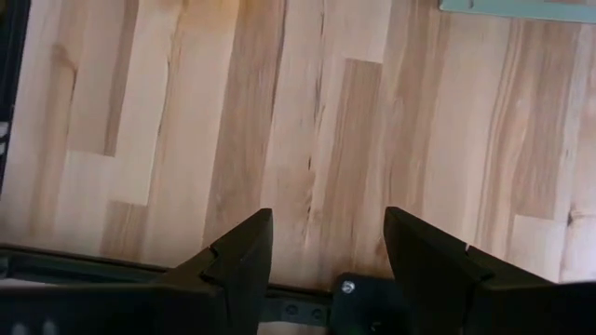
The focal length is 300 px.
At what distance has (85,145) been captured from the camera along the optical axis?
0.26 m

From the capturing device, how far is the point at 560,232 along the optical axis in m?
0.26

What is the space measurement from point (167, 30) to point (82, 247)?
20.5cm

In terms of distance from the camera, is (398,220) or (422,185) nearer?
(398,220)

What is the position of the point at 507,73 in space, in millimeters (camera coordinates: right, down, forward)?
(178, -82, 261)

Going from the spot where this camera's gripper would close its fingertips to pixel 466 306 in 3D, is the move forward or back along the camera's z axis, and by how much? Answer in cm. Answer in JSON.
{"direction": "back", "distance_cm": 4.8}

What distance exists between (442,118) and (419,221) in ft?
0.66

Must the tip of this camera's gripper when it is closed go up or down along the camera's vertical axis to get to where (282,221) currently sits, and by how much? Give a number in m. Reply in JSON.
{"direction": "down", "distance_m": 0.027}

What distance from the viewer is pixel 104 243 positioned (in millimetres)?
262

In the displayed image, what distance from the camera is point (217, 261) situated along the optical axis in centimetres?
6.7

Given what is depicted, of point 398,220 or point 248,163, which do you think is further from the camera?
point 248,163

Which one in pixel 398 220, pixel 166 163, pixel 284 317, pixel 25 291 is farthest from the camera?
pixel 166 163

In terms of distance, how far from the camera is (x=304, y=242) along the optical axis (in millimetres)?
260

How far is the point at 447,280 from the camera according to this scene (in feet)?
0.22

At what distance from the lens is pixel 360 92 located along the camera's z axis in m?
0.26

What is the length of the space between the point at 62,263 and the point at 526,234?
40.0cm

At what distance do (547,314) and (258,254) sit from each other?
0.06 m

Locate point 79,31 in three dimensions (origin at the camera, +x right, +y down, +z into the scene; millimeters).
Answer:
(-198, -122, 264)

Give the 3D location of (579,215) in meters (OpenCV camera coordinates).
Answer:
(0.240, 0.041, 0.259)

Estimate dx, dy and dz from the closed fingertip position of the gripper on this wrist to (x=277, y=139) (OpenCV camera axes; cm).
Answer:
(-3.3, -4.4, 15.3)

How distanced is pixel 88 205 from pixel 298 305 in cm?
20.1

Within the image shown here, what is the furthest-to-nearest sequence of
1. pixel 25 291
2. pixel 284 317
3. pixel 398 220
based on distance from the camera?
1. pixel 284 317
2. pixel 398 220
3. pixel 25 291

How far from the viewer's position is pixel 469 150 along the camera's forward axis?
0.854 ft

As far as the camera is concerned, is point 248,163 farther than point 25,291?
Yes

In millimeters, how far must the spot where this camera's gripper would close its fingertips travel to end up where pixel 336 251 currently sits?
161

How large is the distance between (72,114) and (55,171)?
0.05 m

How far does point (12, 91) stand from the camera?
0.26 meters
